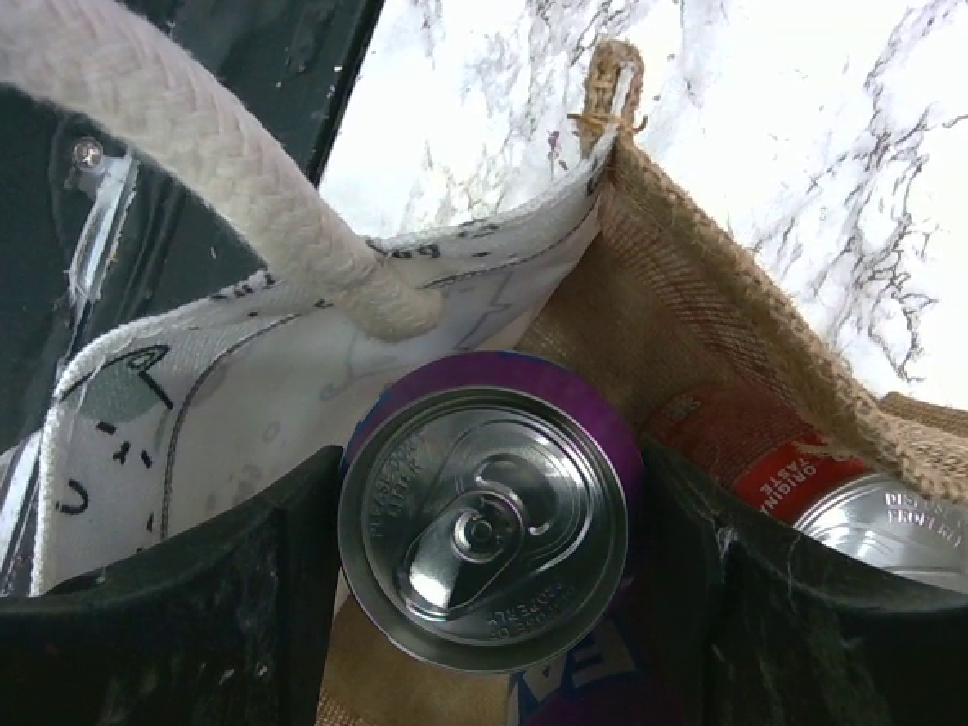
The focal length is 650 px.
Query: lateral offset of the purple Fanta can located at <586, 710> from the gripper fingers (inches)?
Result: right 0.7 inches
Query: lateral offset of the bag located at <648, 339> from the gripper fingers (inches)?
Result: right 2.0 inches
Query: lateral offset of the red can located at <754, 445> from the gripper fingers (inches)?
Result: right 2.2 inches
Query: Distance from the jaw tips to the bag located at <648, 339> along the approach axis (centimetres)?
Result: about 7.4 centimetres
